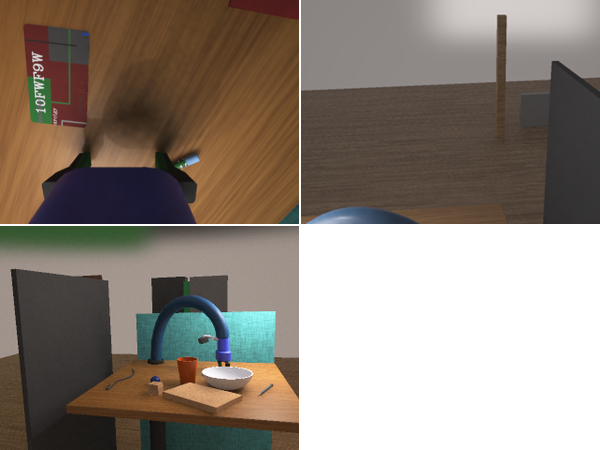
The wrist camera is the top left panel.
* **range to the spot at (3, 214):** 16cm
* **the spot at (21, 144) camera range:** 14cm
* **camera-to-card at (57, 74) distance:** 12cm
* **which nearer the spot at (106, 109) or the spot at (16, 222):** The spot at (106, 109)
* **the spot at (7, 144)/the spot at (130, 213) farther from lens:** The spot at (7, 144)
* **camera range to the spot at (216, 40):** 13cm
